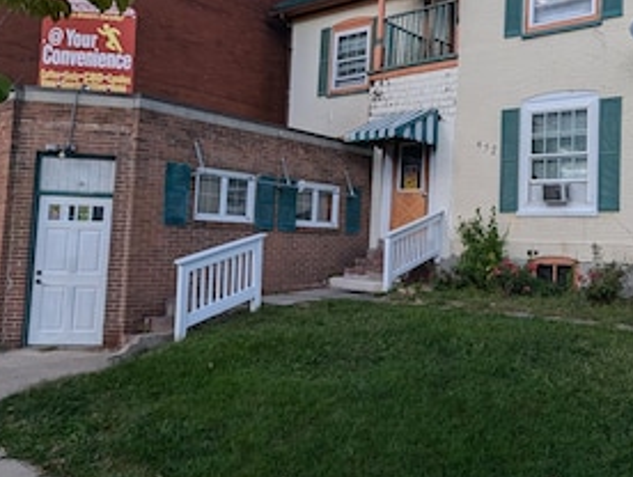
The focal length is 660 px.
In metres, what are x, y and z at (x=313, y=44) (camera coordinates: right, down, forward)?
(-0.01, -5.05, 17.11)

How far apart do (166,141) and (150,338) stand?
302 centimetres

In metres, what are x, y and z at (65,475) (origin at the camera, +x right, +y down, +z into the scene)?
(-1.72, 1.68, 5.25)

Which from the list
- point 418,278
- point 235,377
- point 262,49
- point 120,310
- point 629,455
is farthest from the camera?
point 262,49

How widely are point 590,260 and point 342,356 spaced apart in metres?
5.45

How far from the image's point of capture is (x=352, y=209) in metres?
13.7

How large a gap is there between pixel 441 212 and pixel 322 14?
7283 mm

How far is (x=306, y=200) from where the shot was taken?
12.9 meters

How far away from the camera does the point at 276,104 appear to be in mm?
18297

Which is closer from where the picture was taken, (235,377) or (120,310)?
(235,377)

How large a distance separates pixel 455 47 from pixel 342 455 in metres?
10.4

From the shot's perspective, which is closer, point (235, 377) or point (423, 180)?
point (235, 377)

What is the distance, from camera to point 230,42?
17.4 m

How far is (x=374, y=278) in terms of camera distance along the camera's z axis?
39.5ft

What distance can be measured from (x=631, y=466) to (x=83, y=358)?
7.10 metres

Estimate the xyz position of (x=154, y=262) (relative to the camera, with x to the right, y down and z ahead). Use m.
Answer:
(-2.25, 0.32, 10.24)

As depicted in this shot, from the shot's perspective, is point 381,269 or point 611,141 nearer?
point 611,141

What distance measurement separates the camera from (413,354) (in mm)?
6665

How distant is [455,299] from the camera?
34.3 feet

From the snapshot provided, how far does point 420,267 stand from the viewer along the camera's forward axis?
1235 centimetres

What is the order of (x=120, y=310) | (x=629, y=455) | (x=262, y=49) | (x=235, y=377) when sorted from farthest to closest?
(x=262, y=49)
(x=120, y=310)
(x=235, y=377)
(x=629, y=455)

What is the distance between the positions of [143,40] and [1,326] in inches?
326

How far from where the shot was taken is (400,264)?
11695mm
